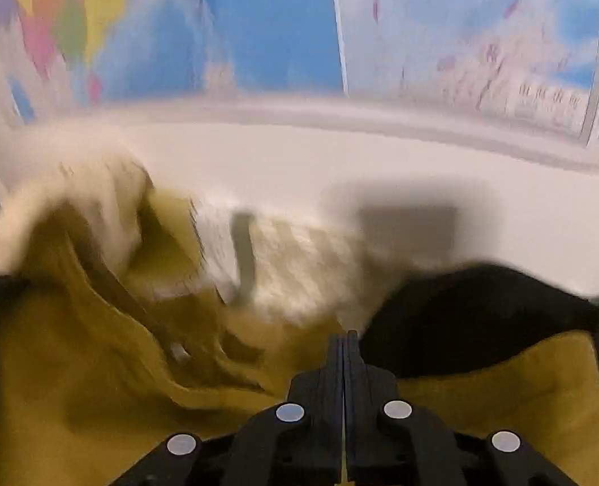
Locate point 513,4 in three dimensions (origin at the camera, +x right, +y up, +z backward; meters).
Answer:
(0.099, 0.120, -0.117)

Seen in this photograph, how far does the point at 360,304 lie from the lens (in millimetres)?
294

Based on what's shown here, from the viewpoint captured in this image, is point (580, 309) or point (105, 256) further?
point (105, 256)

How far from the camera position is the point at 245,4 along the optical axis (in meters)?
0.190

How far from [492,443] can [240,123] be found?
0.840ft

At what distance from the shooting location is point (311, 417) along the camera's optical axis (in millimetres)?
79

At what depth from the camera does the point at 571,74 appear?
122 mm

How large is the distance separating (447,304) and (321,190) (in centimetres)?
13.1

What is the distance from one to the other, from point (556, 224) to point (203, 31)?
27.3 centimetres

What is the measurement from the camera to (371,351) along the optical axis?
0.694 ft

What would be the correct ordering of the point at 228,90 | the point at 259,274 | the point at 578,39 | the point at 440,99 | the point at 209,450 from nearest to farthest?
the point at 209,450 < the point at 578,39 < the point at 440,99 < the point at 228,90 < the point at 259,274

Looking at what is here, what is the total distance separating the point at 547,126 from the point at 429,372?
16.0 cm

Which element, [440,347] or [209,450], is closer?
[209,450]

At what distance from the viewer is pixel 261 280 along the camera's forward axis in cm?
32.8

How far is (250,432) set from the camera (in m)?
0.069

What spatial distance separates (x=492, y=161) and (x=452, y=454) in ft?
0.586

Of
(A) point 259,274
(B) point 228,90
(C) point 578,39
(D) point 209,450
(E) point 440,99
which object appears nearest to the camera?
(D) point 209,450

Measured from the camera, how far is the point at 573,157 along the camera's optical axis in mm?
149

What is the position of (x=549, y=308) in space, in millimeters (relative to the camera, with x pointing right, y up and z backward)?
(160, -41, -181)

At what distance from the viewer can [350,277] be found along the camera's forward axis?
0.988ft

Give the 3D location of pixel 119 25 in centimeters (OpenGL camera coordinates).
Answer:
(-16.5, 19.3, -23.7)

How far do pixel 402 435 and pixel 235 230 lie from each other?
0.273 meters

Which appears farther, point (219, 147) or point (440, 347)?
point (219, 147)
